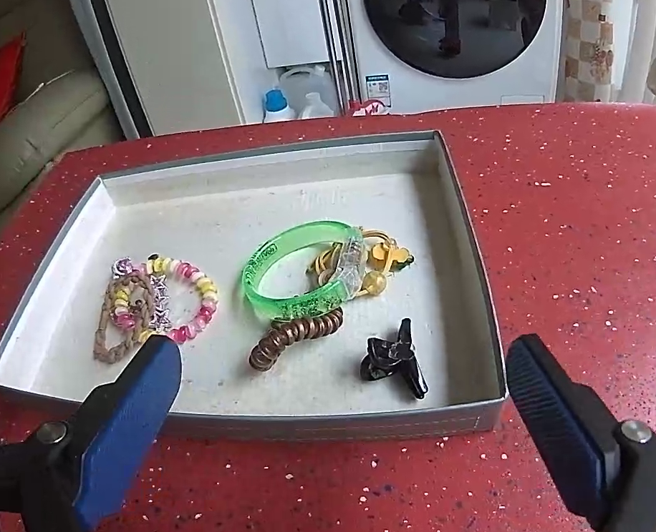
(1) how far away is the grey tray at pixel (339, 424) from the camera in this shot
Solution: 17.9 cm
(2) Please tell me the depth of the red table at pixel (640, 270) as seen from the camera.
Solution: 23.1 cm
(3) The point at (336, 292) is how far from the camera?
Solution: 22.9 cm
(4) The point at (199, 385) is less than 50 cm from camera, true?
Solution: Yep
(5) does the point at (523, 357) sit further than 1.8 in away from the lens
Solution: Yep
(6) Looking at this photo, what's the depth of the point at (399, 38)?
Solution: 107.1 cm
